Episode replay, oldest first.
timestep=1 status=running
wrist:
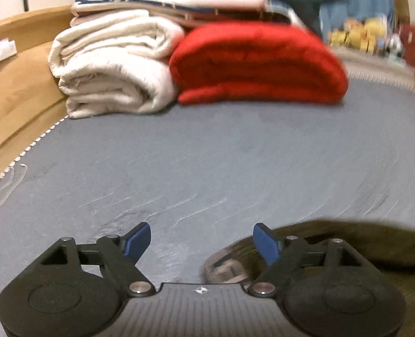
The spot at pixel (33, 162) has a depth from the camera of 52 centimeters.
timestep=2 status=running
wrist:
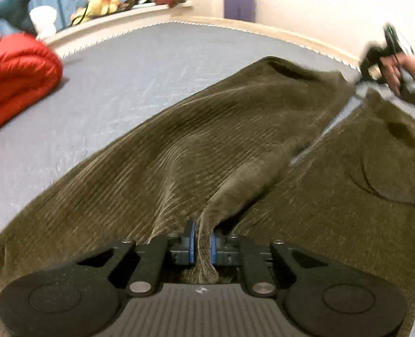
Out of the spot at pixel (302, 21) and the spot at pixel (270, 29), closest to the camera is the spot at pixel (270, 29).
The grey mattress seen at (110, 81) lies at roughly 45 centimeters from the camera.
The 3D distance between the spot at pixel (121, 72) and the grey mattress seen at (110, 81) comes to 5 centimeters.
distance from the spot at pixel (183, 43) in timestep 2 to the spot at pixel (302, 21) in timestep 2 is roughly 78 centimeters
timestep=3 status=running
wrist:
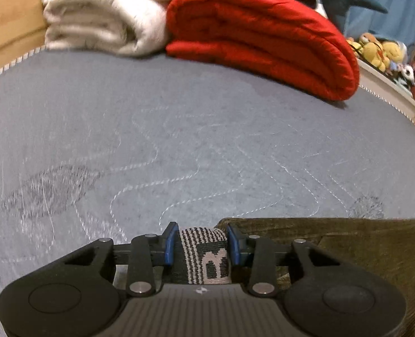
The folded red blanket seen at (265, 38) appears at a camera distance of 44 centimeters.
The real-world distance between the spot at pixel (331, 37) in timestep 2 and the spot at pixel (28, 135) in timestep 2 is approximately 135 centimeters.
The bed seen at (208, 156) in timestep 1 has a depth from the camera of 44 centimeters.
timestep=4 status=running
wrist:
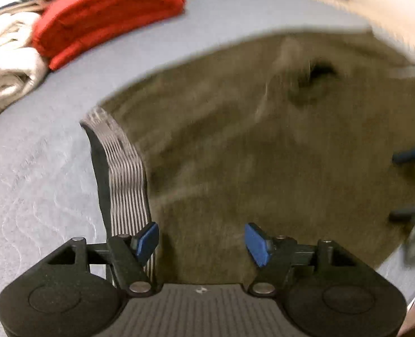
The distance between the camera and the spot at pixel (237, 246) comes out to 16 centimeters.
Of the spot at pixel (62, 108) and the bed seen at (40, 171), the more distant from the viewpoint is the spot at pixel (62, 108).
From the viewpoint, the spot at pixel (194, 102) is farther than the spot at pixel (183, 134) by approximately 4 centimeters.
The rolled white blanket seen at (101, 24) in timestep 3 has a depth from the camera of 46 centimeters.
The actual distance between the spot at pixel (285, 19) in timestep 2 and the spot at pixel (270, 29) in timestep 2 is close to 38 centimeters.
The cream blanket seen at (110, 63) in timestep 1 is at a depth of 59 centimeters.
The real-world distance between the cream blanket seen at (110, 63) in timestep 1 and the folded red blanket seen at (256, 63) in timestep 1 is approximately 47 centimeters.
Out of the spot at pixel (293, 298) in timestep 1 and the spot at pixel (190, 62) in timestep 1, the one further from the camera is the spot at pixel (190, 62) in timestep 1.
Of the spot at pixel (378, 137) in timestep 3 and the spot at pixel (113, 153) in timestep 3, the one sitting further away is the spot at pixel (378, 137) in timestep 3.
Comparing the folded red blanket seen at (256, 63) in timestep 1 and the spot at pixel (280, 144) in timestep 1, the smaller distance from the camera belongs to the spot at pixel (280, 144) in timestep 1.
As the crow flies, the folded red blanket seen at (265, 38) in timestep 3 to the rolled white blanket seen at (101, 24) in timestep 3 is 47 centimeters.
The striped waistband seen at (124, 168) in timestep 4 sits 21 centimeters from the camera.
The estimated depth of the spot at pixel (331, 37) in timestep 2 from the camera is 83 centimeters.
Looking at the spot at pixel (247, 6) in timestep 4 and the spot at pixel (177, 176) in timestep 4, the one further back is the spot at pixel (247, 6) in timestep 4.
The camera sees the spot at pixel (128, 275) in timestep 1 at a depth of 7 centimeters.
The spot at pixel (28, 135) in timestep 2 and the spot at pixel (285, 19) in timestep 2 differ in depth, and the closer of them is the spot at pixel (28, 135) in timestep 2.
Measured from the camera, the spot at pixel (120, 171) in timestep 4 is 21 centimeters away.
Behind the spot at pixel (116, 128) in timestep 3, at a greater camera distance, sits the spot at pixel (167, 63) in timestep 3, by 22 centimeters.
